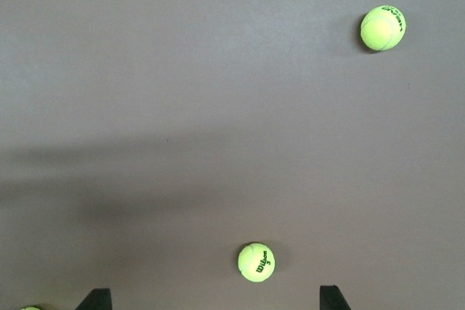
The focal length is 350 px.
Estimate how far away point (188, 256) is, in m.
0.687
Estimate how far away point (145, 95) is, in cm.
60.5
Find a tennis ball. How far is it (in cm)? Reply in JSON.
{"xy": [385, 22], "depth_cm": 53.4}
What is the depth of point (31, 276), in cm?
69.4
